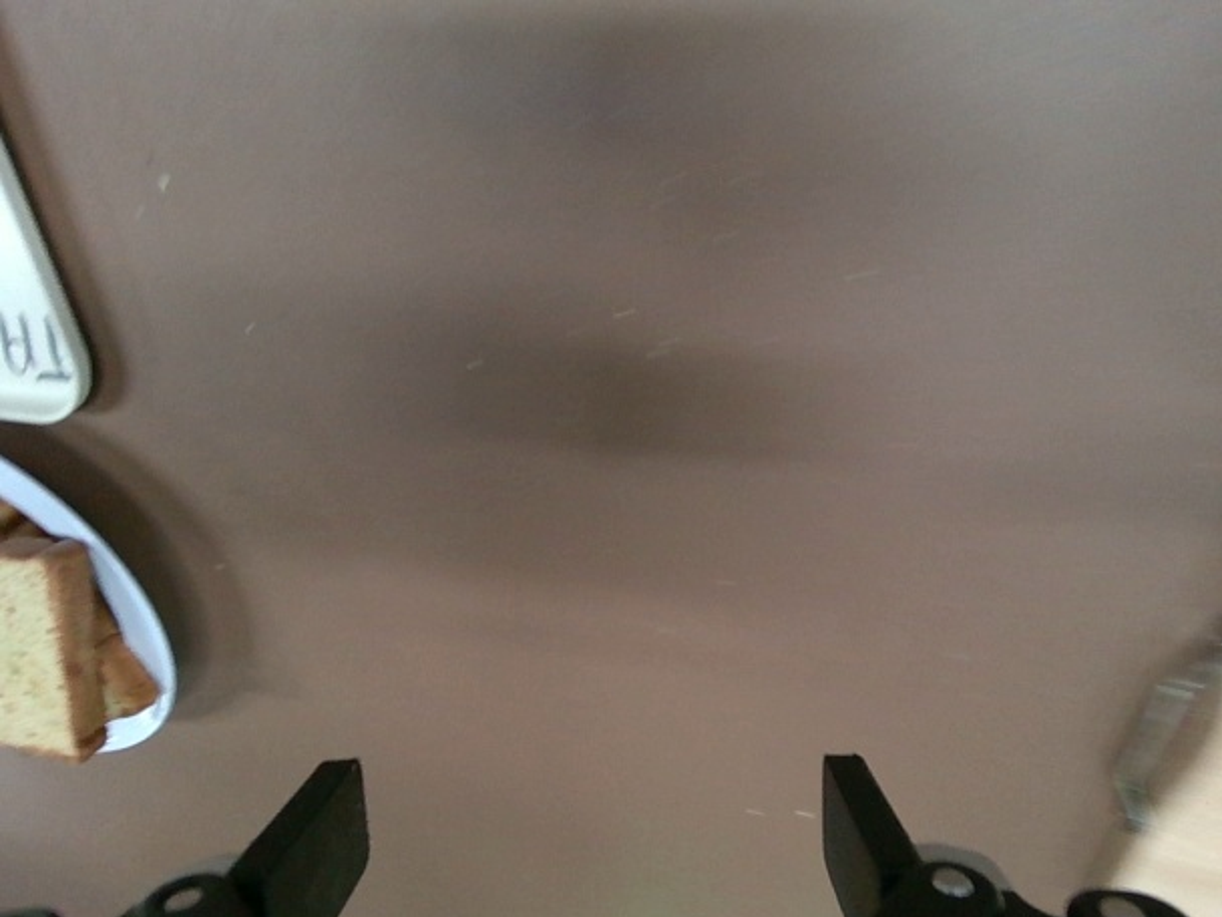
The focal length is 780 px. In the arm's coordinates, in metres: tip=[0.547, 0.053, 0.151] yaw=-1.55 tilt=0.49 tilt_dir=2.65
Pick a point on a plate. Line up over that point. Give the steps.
Plate: pixel (37, 503)
Spot straight below the gripper: (720, 432)
Gap right in the picture ≈ -0.308 m
Gap up in the picture ≈ -0.052 m
Picture right, in the arm's axes = (cos(yaw), sin(yaw)) = (cos(-1.55), sin(-1.55)) = (0.021, -1.000)
Picture up, in the arm's axes = (-sin(yaw), cos(yaw)) = (1.000, 0.021)
Move = gap right · picture right + gap up · picture up = -0.308 · (0.021, -1.000) + (-0.052) · (1.000, 0.021) = (-0.058, 0.307) m
New position = tip + move = (0.547, 0.053) + (-0.058, 0.307) = (0.489, 0.360) m
Length of the move = √((-0.058)² + 0.307²) = 0.312 m
Lined up already (within 0.02 m)? 0.312 ≥ 0.02, so no
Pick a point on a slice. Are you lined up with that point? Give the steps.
Slice: pixel (51, 694)
Spot straight below the gripper: (720, 432)
Gap right in the picture ≈ -0.304 m
Gap up in the picture ≈ -0.137 m
Picture right, in the arm's axes = (cos(yaw), sin(yaw)) = (cos(-1.55), sin(-1.55)) = (0.021, -1.000)
Picture up, in the arm's axes = (-sin(yaw), cos(yaw)) = (1.000, 0.021)
Move = gap right · picture right + gap up · picture up = -0.304 · (0.021, -1.000) + (-0.137) · (1.000, 0.021) = (-0.143, 0.301) m
New position = tip + move = (0.547, 0.053) + (-0.143, 0.301) = (0.404, 0.354) m
Length of the move = √((-0.143)² + 0.301²) = 0.333 m
Lined up (within 0.02 m)? 0.333 ≥ 0.02, so no
